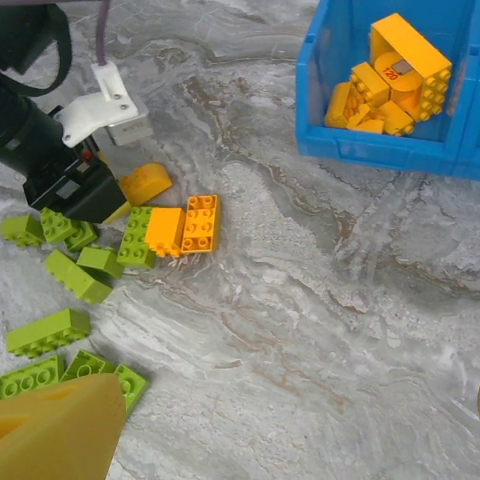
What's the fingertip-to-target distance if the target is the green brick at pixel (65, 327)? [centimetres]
Estimated at 34.2 centimeters.
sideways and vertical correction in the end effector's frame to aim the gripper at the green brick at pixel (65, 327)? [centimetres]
Shift 21.3 centimeters to the left and 15.3 centimeters down.
